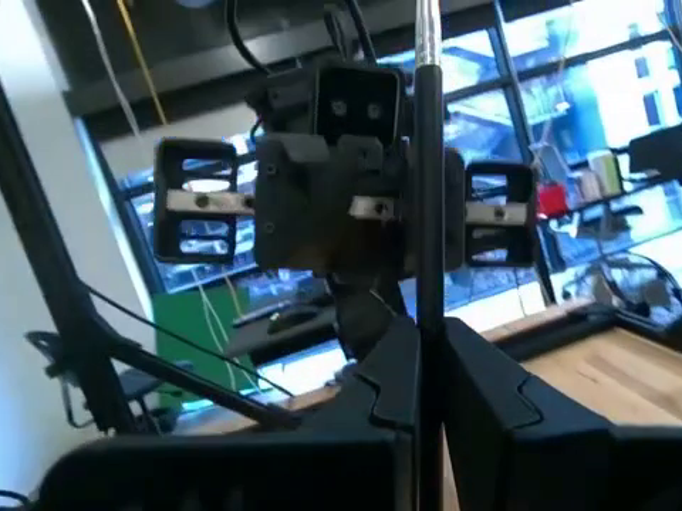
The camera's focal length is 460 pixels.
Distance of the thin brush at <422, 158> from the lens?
0.105 m
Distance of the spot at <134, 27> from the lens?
3.311 m
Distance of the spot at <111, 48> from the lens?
3.321 m
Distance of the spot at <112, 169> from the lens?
3.408 m
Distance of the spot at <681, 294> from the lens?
1.954 m
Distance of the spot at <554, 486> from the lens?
0.045 m
